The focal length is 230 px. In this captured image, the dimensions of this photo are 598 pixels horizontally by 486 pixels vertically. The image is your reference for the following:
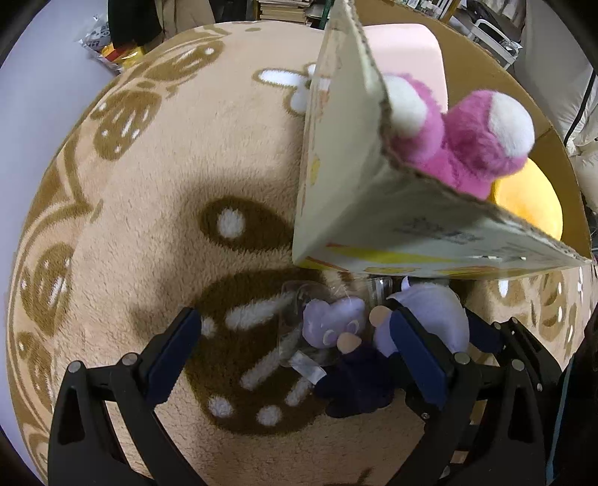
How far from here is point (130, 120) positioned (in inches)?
6.37

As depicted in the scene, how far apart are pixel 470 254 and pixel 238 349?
127 millimetres

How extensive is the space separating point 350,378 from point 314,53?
12.50 inches

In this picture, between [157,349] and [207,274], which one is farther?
[207,274]

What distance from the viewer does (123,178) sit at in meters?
0.144

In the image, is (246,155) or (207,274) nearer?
(207,274)

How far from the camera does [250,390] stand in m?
0.120

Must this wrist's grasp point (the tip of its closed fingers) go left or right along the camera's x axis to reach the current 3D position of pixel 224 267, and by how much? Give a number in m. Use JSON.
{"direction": "left", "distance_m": 0.043}

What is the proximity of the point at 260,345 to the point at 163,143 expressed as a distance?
0.169 metres

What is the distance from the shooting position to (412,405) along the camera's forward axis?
0.087 meters

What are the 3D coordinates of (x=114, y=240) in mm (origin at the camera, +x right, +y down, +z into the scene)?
(-132, -3, 129)

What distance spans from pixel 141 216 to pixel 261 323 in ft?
0.363

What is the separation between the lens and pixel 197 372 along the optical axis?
11.7 centimetres

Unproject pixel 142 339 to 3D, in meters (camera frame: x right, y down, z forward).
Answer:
(-0.100, 0.062, 0.117)

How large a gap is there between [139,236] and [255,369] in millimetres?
115

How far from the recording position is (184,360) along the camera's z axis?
0.083 m

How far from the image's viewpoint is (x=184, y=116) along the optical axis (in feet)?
0.531

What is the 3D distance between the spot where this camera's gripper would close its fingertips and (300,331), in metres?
0.018

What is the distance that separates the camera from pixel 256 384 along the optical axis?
122 millimetres

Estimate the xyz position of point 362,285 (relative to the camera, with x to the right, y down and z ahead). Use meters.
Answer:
(0.043, 0.027, 0.145)

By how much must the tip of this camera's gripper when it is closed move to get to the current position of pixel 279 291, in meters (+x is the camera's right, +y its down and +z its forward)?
(-0.010, -0.007, 0.004)

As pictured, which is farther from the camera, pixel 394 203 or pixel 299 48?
pixel 299 48

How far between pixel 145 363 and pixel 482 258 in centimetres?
13.0

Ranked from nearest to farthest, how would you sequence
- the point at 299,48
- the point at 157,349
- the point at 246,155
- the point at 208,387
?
1. the point at 157,349
2. the point at 208,387
3. the point at 246,155
4. the point at 299,48

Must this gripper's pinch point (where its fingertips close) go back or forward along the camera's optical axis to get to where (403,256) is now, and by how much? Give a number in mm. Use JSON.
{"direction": "back", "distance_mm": 54}

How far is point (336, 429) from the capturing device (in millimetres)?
121

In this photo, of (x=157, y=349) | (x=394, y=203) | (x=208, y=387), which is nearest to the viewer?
(x=394, y=203)
